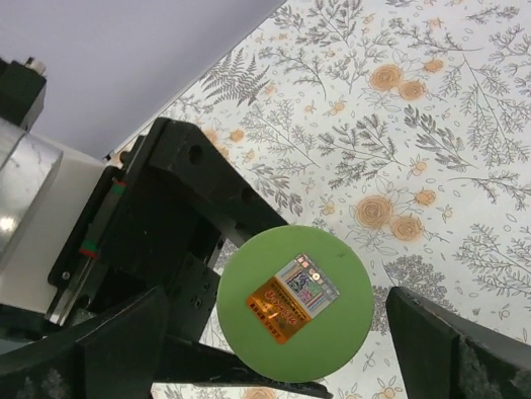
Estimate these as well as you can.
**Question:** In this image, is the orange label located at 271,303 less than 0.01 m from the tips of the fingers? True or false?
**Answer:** false

